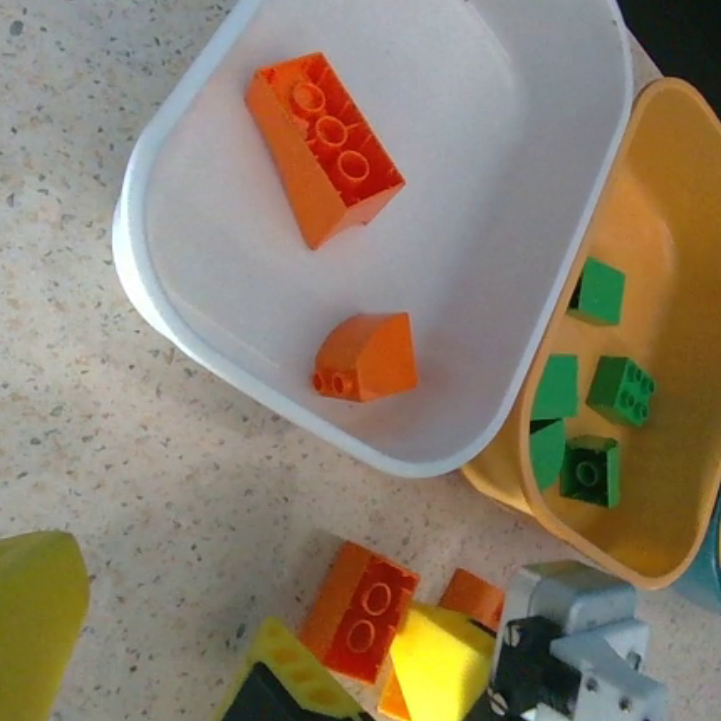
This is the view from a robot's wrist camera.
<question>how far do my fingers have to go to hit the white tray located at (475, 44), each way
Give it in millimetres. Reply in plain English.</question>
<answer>About 34 mm right, 52 mm up and 295 mm forward.</answer>
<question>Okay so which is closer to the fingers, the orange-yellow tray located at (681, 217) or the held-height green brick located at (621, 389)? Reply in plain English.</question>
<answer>Looks like the held-height green brick.</answer>
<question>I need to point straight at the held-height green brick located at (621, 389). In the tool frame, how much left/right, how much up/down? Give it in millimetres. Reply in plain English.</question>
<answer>To line the gripper up with the held-height green brick located at (621, 389) in its own frame, it should move 123 mm right and 127 mm down.</answer>
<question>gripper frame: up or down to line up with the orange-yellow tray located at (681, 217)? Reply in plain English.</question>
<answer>In the end effector's frame, pointing straight at the orange-yellow tray located at (681, 217) requires the gripper to move down.</answer>
